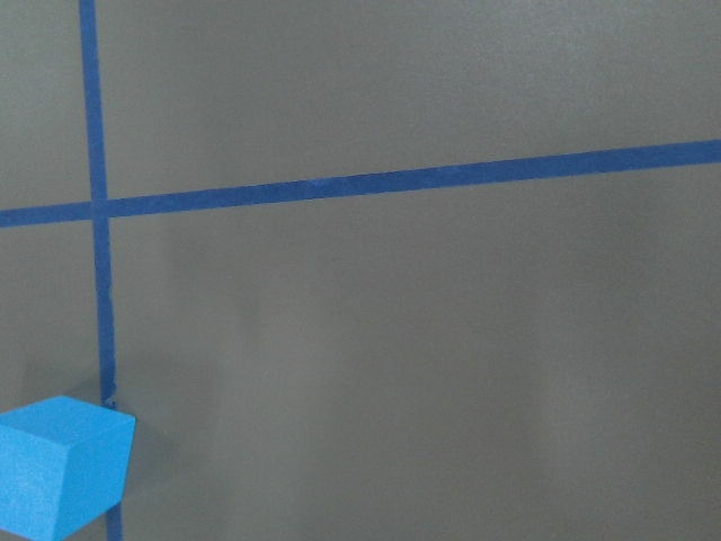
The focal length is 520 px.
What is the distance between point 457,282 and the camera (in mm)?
249

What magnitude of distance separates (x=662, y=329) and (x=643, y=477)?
67 mm

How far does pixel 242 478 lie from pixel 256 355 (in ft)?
0.21

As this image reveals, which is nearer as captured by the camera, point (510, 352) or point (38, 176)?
point (510, 352)

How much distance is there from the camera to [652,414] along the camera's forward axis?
0.765 ft

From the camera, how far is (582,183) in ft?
0.78

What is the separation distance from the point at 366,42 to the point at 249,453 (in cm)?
21.7

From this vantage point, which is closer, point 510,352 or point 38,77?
point 510,352

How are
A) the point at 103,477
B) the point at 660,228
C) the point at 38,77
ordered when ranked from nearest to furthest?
the point at 660,228 < the point at 103,477 < the point at 38,77

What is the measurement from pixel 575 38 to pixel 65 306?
0.30 meters

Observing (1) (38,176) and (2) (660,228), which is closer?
(2) (660,228)

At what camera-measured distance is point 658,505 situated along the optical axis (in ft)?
0.76

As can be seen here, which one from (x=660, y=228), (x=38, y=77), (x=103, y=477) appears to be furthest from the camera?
(x=38, y=77)

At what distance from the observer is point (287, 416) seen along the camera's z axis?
0.27m

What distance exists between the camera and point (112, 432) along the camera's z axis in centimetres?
26.3

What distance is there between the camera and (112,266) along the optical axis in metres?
0.28

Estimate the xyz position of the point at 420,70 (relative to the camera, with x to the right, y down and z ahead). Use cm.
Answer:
(2.9, -9.6, 25.1)

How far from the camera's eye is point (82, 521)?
25.0 centimetres

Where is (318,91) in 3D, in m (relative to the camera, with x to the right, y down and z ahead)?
(-0.021, -0.089, 0.261)

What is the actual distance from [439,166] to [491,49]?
6.0 centimetres

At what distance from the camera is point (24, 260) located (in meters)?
0.29

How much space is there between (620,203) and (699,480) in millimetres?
128

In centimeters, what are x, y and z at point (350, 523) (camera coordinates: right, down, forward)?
(-0.5, 12.8, 26.0)
